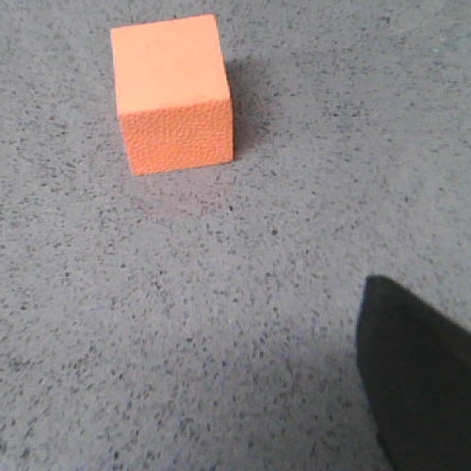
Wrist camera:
What is the Euclidean distance from the gripper fingertips to the orange cube?
1) 5.0 in
2) 8.4 in
2
